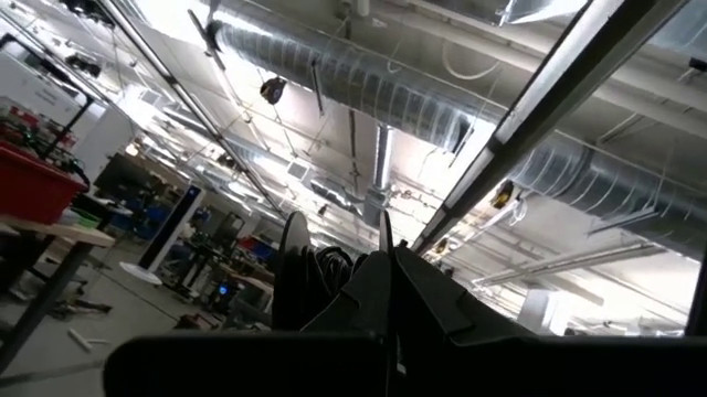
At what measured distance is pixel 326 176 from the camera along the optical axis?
5.805m

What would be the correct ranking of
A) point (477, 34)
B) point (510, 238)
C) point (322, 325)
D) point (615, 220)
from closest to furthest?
point (322, 325) → point (477, 34) → point (615, 220) → point (510, 238)

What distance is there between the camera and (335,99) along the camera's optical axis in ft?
9.704

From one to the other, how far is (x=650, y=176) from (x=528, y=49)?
121.6 cm

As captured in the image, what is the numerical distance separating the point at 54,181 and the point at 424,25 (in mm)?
2088

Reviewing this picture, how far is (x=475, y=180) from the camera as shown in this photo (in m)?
2.323

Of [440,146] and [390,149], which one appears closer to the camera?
[440,146]

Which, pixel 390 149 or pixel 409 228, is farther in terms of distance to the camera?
pixel 409 228

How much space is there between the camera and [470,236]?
4.959 metres

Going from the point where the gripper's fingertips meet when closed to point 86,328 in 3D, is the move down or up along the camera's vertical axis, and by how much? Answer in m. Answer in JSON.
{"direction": "down", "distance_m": 1.099}

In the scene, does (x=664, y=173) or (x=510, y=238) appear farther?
(x=510, y=238)

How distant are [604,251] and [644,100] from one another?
2.142 m

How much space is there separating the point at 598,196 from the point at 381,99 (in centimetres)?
167.8

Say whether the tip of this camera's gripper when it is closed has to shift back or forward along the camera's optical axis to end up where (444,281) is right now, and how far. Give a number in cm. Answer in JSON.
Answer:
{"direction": "back", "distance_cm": 3.1}

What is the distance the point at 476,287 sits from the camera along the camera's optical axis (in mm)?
5930

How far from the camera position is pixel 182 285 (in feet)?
17.877

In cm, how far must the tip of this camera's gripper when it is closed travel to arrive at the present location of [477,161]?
221.5

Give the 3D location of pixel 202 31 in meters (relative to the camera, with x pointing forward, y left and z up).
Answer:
(3.013, 1.299, 1.446)

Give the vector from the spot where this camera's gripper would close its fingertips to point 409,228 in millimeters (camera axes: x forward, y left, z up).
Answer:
(5384, -810, -400)

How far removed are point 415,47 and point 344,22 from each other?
1.987 ft

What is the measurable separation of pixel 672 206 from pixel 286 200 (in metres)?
4.933

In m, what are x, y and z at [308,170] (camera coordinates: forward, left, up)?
(5.706, 0.747, 0.495)

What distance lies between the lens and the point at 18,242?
276.5 cm

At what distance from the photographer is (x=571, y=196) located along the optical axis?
100.86 inches

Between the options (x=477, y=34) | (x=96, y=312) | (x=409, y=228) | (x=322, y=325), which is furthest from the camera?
(x=409, y=228)

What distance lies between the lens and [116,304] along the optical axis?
393.7cm

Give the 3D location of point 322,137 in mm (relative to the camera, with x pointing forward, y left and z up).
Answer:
(4865, 457, 872)
